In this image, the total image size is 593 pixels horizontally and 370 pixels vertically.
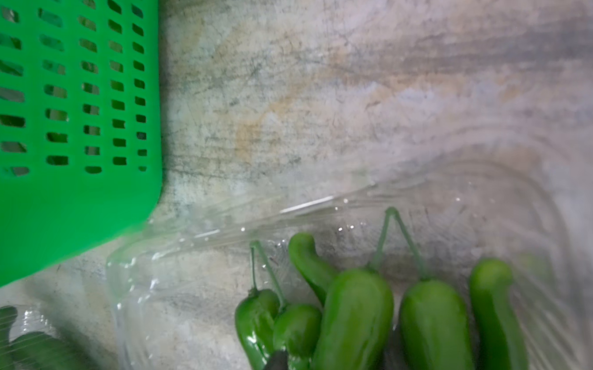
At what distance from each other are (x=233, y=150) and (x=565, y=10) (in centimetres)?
13.5

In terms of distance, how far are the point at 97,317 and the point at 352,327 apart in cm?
20.7

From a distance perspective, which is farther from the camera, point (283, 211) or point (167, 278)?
point (167, 278)

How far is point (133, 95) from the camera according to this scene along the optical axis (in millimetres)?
150

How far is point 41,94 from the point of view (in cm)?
11.4

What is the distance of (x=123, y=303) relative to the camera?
7.80 inches

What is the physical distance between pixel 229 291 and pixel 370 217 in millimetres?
84

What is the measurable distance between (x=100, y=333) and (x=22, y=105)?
162 mm

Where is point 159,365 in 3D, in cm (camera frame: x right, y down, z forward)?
(-8.1, 10.1, 18.4)

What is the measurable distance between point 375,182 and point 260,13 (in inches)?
3.45

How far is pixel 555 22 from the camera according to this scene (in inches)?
3.36

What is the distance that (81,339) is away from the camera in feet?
0.738

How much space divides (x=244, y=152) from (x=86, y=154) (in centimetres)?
6.1

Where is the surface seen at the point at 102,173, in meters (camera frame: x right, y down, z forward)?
(-0.080, -0.004, 0.137)

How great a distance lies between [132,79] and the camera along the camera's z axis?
149 millimetres

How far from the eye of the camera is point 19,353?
207 mm

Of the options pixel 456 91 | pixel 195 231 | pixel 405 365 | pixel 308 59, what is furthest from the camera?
pixel 195 231

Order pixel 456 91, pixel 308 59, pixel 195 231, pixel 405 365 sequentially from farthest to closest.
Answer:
pixel 195 231 → pixel 308 59 → pixel 456 91 → pixel 405 365

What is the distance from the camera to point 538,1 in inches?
3.45

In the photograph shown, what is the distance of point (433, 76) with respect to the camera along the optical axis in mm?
104

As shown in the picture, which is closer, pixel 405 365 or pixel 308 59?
pixel 405 365

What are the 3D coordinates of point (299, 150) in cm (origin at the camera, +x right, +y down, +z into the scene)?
(0.2, -1.4, 13.2)

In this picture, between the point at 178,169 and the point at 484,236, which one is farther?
the point at 178,169
